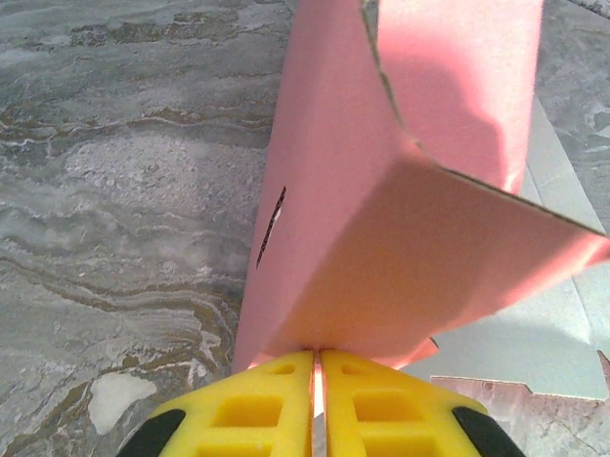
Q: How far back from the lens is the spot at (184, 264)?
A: About 16.9cm
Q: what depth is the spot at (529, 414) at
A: About 15.2cm
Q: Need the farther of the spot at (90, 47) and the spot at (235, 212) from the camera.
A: The spot at (90, 47)
